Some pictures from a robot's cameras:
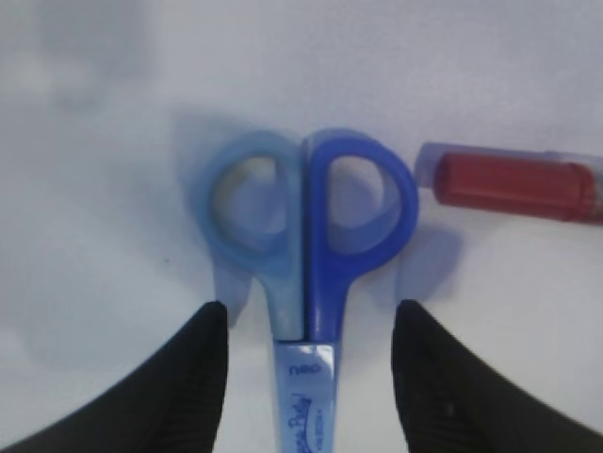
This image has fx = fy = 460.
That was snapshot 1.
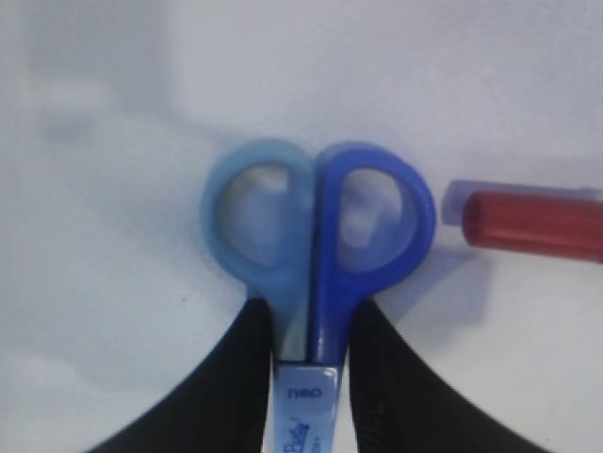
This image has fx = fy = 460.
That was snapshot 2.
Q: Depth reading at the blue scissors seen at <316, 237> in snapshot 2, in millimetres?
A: 106
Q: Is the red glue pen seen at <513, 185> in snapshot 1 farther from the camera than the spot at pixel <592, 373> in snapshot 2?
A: No.
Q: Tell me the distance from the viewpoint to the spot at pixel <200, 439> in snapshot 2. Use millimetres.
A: 64
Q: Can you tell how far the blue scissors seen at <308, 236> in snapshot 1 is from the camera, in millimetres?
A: 114
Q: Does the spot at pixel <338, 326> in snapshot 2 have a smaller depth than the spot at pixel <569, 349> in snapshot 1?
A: Yes.
